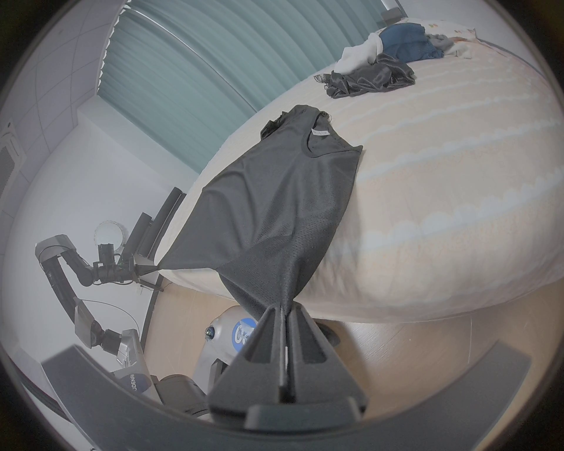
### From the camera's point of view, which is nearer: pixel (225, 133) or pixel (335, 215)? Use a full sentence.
Comparing pixel (225, 133) with pixel (335, 215), the nearer to the camera is pixel (335, 215).

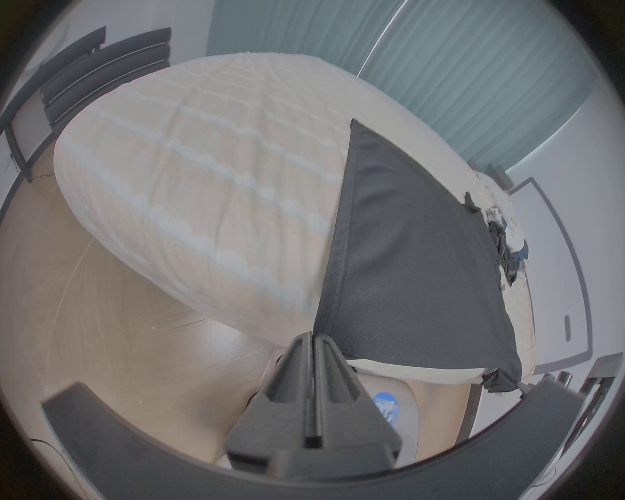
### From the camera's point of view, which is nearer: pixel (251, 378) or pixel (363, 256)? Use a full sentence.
Comparing pixel (251, 378) with pixel (363, 256), the nearer to the camera is pixel (363, 256).

